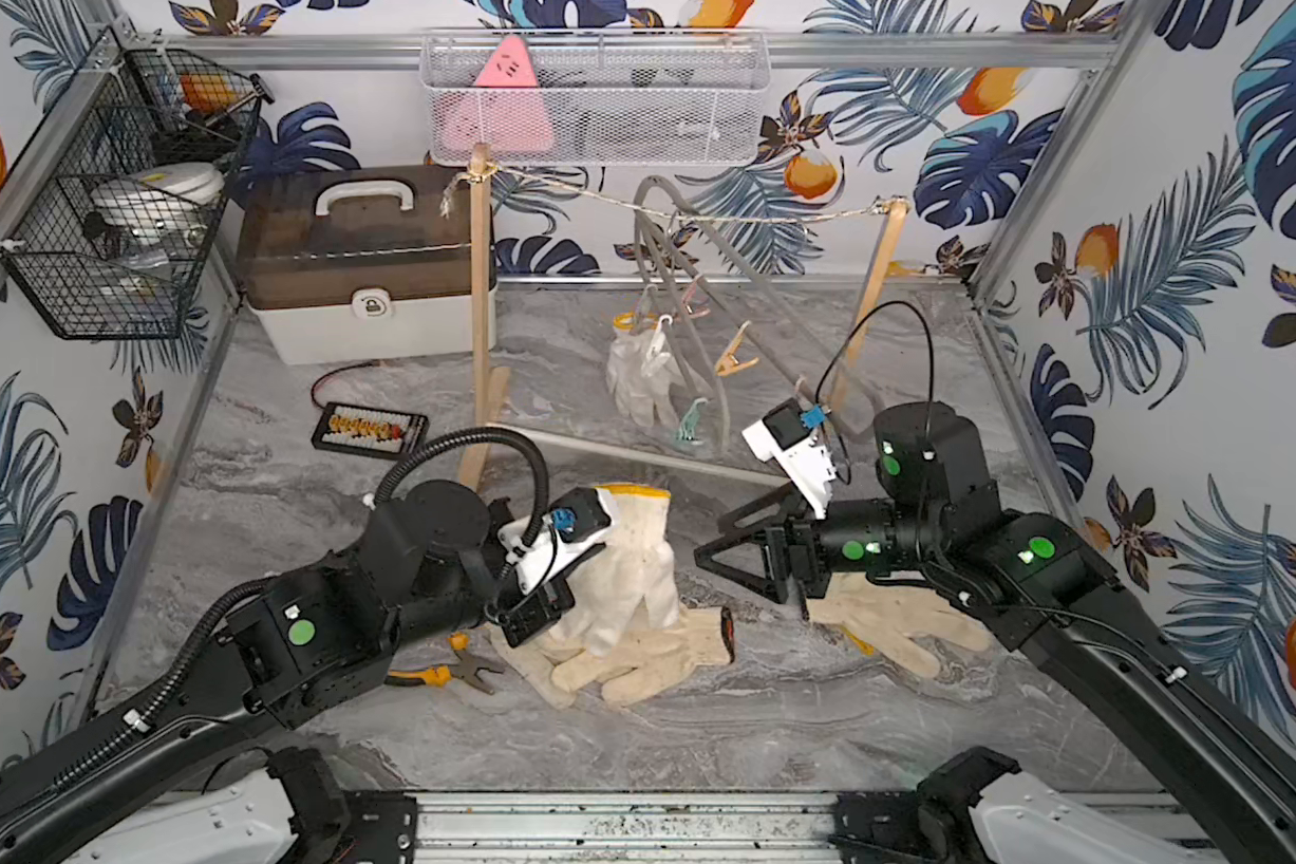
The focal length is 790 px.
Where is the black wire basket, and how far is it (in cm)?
(111, 223), 83.0 cm
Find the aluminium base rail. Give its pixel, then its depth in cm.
(391, 849), 74.9 cm
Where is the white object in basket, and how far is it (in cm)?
(161, 203), 81.6 cm
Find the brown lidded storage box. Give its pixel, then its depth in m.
(345, 261), 0.973 m
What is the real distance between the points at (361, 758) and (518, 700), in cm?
16.9
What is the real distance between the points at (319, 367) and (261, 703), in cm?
72.2
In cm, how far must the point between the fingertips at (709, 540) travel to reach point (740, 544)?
6.6
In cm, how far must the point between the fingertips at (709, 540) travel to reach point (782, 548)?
9.9
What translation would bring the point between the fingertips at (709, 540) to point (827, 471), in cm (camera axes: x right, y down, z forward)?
8.4, -6.7, -5.7
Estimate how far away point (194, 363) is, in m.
1.180
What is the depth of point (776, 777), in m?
0.800
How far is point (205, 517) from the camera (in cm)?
98.2
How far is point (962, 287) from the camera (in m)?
1.267
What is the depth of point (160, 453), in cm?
108.0
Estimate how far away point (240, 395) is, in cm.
109.9
